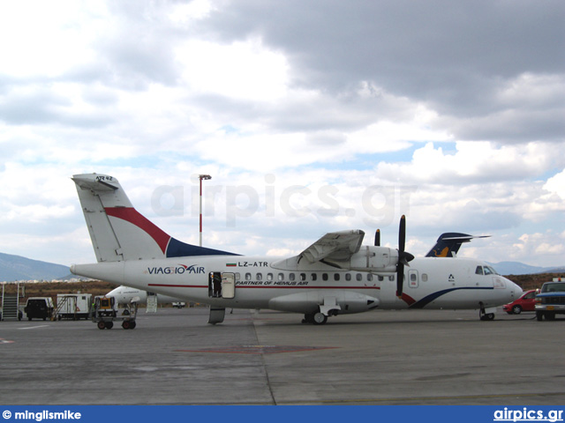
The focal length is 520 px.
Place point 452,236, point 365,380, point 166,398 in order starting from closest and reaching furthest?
point 166,398
point 365,380
point 452,236

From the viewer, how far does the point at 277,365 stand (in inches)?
465

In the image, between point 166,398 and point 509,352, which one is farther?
point 509,352

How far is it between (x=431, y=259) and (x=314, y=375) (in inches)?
771

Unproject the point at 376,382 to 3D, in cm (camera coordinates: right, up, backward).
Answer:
(166, -303, -927)

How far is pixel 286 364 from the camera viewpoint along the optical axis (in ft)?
39.1

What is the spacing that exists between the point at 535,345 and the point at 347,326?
10640 millimetres

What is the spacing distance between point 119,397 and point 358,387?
390cm

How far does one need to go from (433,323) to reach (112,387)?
19.6 m

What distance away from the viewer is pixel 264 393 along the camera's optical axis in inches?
334

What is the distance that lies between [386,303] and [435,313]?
14553 mm

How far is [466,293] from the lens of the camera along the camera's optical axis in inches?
1080

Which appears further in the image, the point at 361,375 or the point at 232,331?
the point at 232,331

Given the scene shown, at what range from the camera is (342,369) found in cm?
1090

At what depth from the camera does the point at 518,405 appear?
725 centimetres

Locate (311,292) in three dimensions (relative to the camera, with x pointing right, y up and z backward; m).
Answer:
(1.42, -4.00, -25.97)

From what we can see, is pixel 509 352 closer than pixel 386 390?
No

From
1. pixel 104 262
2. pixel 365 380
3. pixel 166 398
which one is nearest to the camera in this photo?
pixel 166 398

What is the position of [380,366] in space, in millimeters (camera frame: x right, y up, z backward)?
(2119, -3335, -11297)

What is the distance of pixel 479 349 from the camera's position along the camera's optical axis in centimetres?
1415

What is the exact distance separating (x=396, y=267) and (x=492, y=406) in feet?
59.3

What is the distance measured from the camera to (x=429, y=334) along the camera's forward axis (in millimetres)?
19266

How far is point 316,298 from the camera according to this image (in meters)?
25.9
